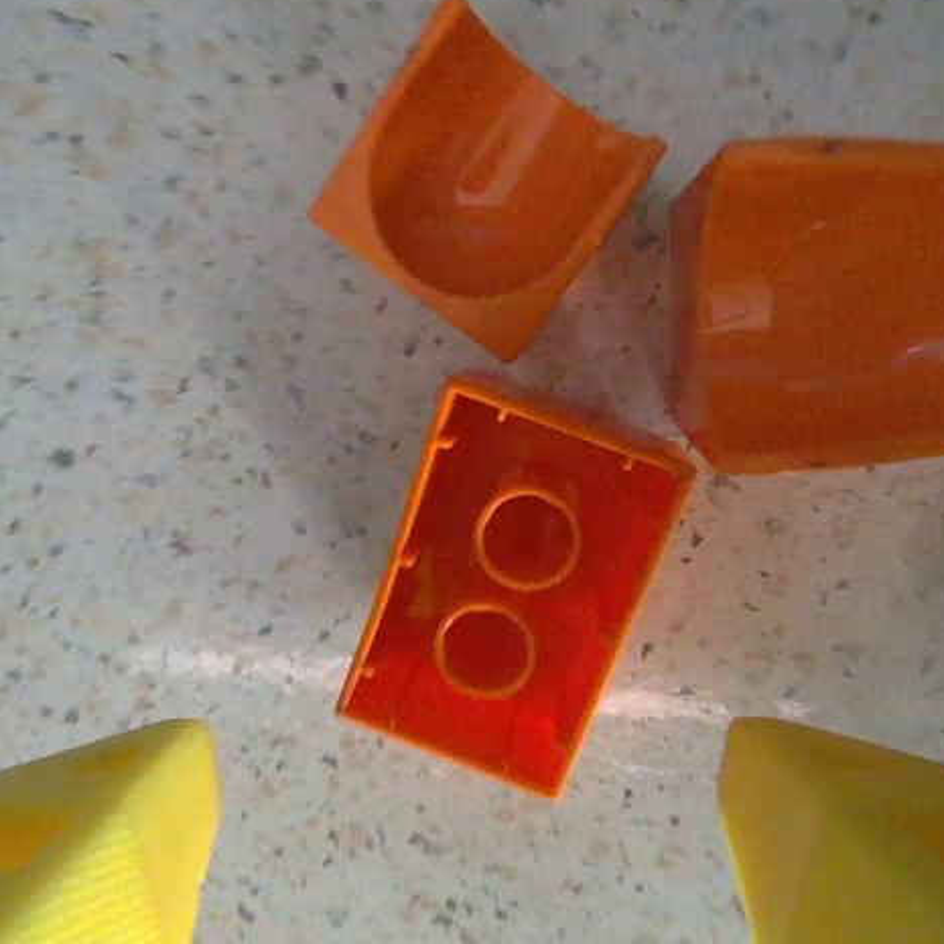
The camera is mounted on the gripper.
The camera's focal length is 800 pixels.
[request] To aim at the upturned orange brick @ x=512, y=583, must I shift up or down in what my camera sees?
[reply] Up.
[request] What lateral offset separates the upturned orange brick @ x=512, y=583 from the gripper's fingertips?
[reply] 0.6 cm to the right.
[request] Tell me how much farther the gripper must advance to line up with the upturned orange brick @ x=512, y=583.
[reply] About 1.4 cm.
